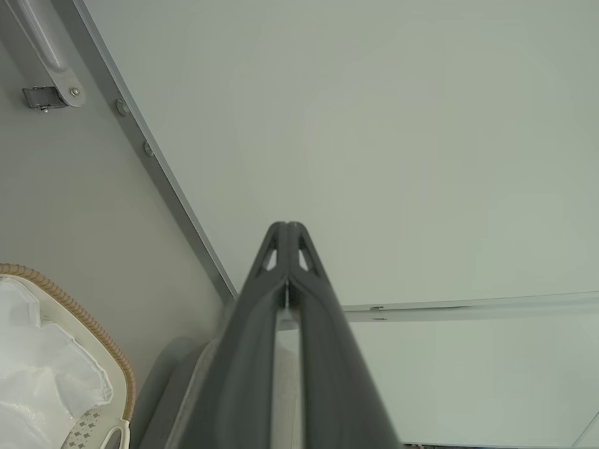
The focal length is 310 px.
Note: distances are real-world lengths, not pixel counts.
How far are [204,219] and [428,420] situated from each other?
1139 millimetres

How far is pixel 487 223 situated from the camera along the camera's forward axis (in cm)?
64.1

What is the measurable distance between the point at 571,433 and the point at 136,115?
173.7cm

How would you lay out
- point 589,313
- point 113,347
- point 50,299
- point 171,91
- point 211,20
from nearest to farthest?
point 50,299, point 113,347, point 211,20, point 171,91, point 589,313

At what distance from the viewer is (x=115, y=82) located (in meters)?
0.550

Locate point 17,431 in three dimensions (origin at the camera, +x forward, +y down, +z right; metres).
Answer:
(0.341, 0.258, -0.347)

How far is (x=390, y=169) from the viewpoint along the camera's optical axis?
1.971ft

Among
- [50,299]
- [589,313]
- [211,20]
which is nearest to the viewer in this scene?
[50,299]

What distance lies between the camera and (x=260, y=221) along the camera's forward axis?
0.715 m

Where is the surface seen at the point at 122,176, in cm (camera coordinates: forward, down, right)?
(61.8, -10.2, -37.5)

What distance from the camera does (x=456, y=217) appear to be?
0.646 m

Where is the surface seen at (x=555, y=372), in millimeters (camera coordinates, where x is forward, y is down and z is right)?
(913, 432, 745)

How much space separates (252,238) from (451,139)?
472 millimetres

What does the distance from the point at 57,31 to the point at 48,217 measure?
0.340m

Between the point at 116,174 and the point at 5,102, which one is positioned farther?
the point at 116,174

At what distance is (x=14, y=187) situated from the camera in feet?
1.349

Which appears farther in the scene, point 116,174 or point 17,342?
point 116,174

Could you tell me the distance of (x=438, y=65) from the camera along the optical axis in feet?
1.567

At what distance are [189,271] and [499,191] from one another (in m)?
0.732

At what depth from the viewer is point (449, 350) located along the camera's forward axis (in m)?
0.919

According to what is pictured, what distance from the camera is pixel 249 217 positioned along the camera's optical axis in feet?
2.342

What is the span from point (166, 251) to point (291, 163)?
38.1cm

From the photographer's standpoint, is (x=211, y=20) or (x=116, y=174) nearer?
(x=211, y=20)
